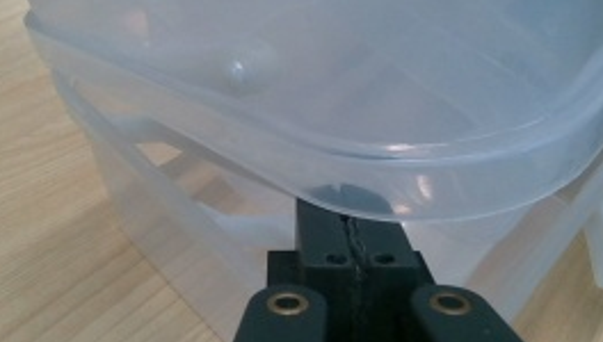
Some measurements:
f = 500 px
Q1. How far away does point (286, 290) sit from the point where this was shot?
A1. 7.7 cm.

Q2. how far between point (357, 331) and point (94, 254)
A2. 20.4 cm.

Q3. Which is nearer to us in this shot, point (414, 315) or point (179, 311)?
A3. Point (414, 315).

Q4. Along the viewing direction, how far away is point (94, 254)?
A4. 25.1 cm.

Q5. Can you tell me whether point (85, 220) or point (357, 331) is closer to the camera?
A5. Point (357, 331).

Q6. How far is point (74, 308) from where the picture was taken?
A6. 23.1 cm.

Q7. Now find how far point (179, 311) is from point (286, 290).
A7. 17.8 cm.

